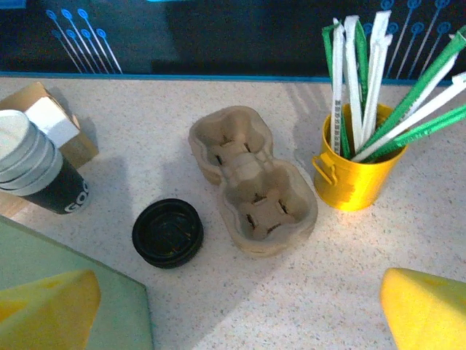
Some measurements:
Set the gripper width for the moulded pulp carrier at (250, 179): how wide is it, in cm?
9.6 cm
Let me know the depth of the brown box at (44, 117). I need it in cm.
56.9 cm
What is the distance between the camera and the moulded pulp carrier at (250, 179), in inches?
13.9 in
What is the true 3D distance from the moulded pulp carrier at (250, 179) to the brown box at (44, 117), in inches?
18.7 in
